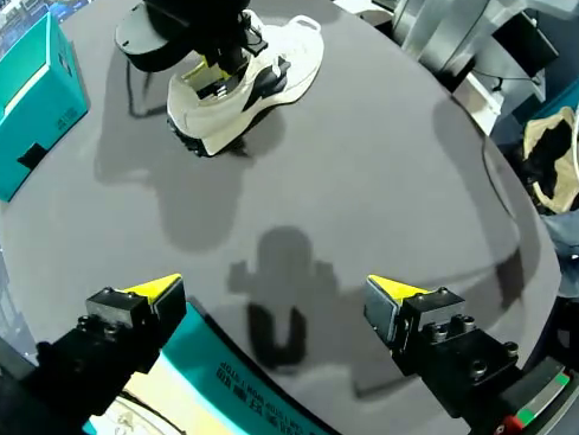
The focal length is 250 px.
pixel <283, 237> depth (from camera) = 12.8 in
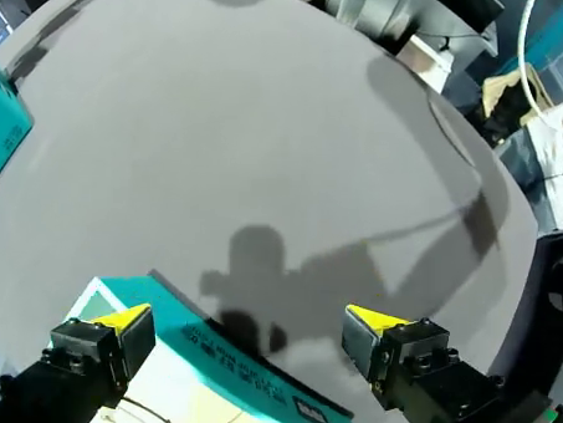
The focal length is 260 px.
pixel <353, 418> depth (from camera) = 11.9 in
